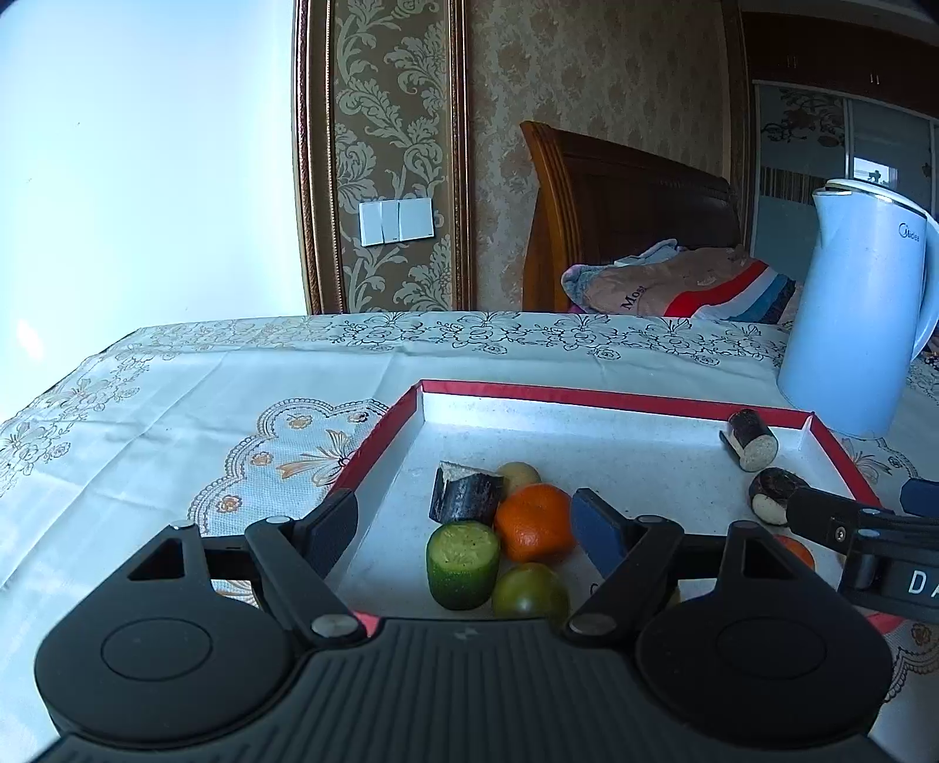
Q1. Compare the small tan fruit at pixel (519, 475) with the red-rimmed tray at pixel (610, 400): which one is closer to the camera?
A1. small tan fruit

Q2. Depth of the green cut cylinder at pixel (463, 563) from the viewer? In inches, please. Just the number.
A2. 7.1

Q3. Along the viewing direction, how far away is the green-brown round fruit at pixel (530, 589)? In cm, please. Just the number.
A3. 16.3

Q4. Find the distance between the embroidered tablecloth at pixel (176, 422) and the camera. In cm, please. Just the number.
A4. 33.0

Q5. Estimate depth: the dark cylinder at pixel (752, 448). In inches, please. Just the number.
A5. 9.8

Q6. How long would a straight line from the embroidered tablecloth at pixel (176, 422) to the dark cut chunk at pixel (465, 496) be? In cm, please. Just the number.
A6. 28.6

